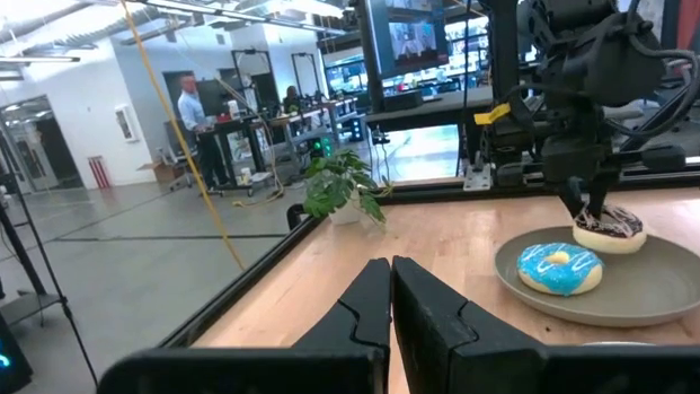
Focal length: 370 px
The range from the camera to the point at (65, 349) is 1.81 m.
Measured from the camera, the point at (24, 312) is 2.06 m away.
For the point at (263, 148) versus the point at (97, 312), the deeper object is the point at (263, 148).
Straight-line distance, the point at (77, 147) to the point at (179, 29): 2.13 m.
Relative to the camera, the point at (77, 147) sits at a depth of 4.87 m.
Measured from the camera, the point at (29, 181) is 4.68 m away.
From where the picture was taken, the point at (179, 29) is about 4.47 m away.
